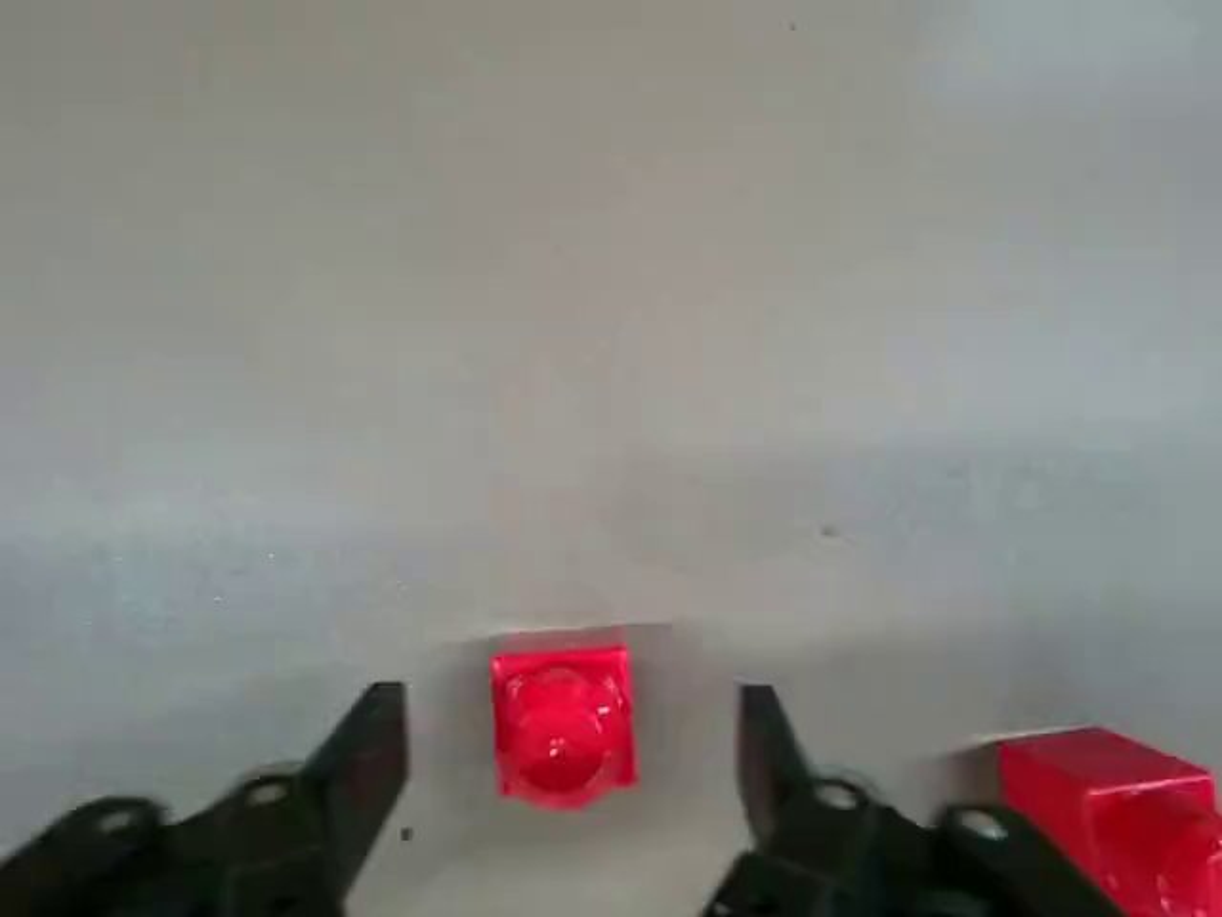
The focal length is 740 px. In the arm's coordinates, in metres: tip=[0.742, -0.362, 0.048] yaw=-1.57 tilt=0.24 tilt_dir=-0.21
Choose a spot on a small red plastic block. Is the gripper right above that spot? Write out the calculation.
Small red plastic block: at (562, 709)
Spot straight below the gripper: (575, 705)
Offset right in the picture: about -0.003 m
Offset up in the picture: about -0.001 m
Picture right, in the arm's axes = (cos(yaw), sin(yaw)) = (cos(-1.57), sin(-1.57)) = (0.001, -1.000)
Picture up, in the arm's axes = (-sin(yaw), cos(yaw)) = (1.000, 0.001)
Move = offset right * picture right + offset up * picture up = -0.003 * (0.001, -1.000) + (-0.001) * (1.000, 0.001) = (-0.001, 0.003) m
Goal = tip + move = (0.742, -0.362) + (-0.001, 0.003) = (0.741, -0.359) m
Length of the move = sqrt((-0.001)^2 + 0.003^2) = 0.003 m
Lined up (within 0.02 m)? 0.003 < 0.02, so yes
